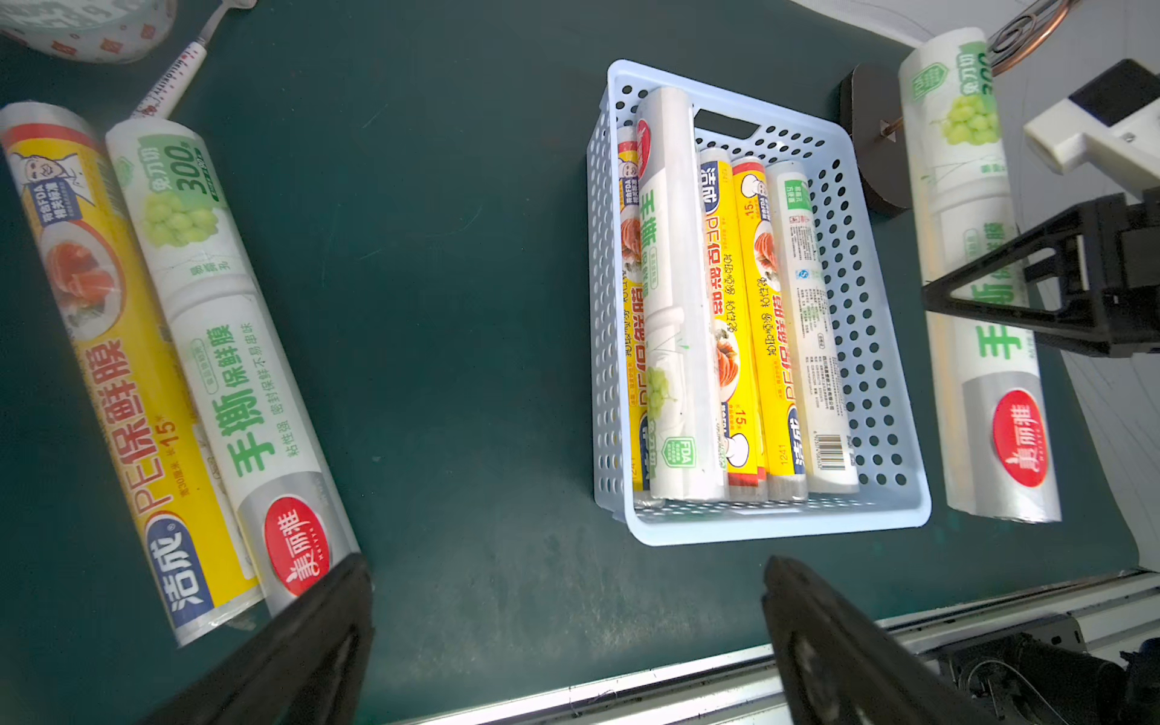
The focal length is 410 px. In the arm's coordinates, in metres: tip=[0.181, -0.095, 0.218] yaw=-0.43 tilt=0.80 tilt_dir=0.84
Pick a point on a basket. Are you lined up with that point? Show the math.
Basket: pixel (872, 373)
Going straight down, the gripper lands at: (489, 516)
Gap right in the image ≈ 0.311 m
Gap up in the image ≈ 0.105 m
Image right, in the arm's axes = (cos(yaw), sin(yaw)) = (cos(-0.43), sin(-0.43)) = (0.909, -0.417)
Image up, in the arm's axes = (-sin(yaw), cos(yaw)) = (0.417, 0.909)
Move = gap right · image right + gap up · image up = 0.311 · (0.909, -0.417) + 0.105 · (0.417, 0.909) = (0.326, -0.034) m
Goal = tip + move = (0.181, -0.095) + (0.326, -0.034) = (0.507, -0.129) m
Length of the move = √(0.326² + (-0.034)²) = 0.328 m
Lined up (within 0.02 m)? 0.328 ≥ 0.02, so no
